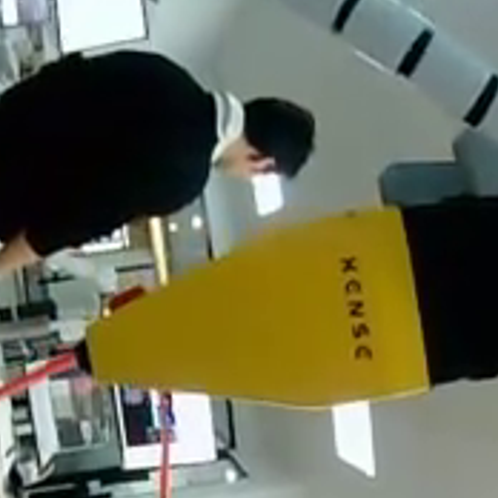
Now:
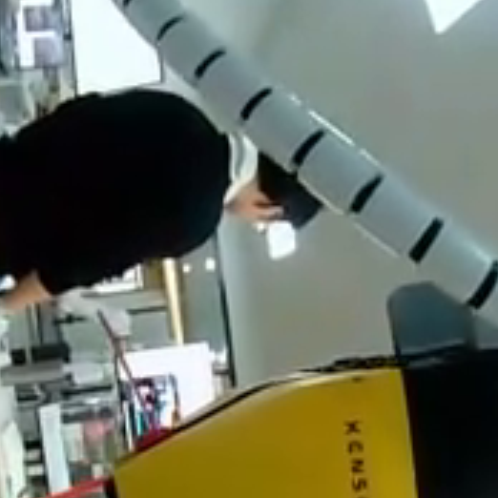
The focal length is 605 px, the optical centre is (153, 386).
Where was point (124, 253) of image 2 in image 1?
[111, 211]
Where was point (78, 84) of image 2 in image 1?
[62, 43]
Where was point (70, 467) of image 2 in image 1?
[58, 424]
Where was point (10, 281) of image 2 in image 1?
out of view
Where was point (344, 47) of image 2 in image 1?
hidden
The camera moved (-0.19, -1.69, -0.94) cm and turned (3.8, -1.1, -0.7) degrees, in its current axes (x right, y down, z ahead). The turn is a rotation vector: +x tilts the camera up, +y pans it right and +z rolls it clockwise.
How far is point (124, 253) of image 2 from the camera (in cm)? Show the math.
Match in image 1: (111, 211)
Lens distortion: too large to triangulate
Depth ≈ 125.5 cm
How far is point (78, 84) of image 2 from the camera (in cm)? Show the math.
Match in image 1: (62, 43)
Lens distortion: too large to triangulate
Depth ≈ 221.0 cm
